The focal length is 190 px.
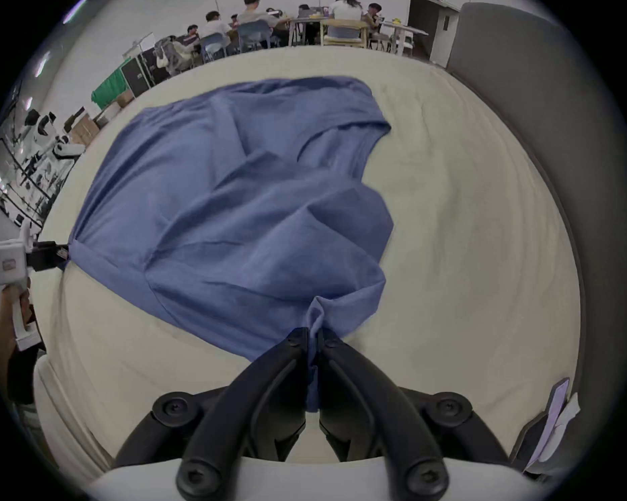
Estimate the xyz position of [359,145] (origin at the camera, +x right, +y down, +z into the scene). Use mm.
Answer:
(54, -124, 201)

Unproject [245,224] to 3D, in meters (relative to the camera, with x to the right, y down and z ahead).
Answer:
(-0.053, -0.021, 0.143)

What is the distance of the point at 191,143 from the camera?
0.601 ft

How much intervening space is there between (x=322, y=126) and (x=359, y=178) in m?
0.091

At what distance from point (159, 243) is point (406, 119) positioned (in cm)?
36.5

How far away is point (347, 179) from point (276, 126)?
0.105m

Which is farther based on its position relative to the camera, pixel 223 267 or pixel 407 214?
pixel 407 214

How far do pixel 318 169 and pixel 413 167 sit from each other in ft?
0.361

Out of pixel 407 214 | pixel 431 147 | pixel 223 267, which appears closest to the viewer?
pixel 223 267

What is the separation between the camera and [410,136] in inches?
8.38

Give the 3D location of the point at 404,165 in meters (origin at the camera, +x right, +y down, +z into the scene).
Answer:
(0.103, -0.097, 0.188)

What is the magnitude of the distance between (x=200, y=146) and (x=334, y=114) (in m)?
0.173

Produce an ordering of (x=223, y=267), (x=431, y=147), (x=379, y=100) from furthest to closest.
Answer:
(x=379, y=100) → (x=431, y=147) → (x=223, y=267)

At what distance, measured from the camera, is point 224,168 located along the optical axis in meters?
0.165

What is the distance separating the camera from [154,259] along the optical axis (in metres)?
0.144

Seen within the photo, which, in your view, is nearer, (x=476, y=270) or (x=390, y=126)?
(x=476, y=270)

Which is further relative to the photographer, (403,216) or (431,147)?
(431,147)

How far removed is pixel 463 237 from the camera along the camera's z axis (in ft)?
0.503

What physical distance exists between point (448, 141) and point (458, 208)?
0.460ft

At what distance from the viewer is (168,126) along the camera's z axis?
20.5 cm

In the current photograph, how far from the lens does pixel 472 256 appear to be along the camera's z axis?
0.495 ft

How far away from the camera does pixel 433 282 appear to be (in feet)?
0.474

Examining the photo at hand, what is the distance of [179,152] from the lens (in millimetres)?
179
